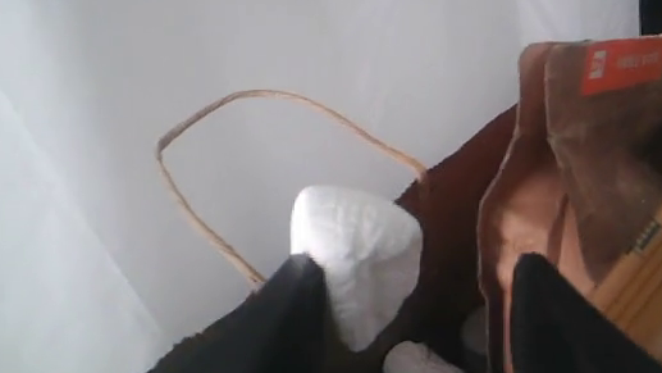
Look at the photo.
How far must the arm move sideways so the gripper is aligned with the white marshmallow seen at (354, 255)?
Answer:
11 mm to the left
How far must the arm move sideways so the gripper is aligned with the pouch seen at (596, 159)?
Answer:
54 mm to the right
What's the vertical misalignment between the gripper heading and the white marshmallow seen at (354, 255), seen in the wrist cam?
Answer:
14 mm up
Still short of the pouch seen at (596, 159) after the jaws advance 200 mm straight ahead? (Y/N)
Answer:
N
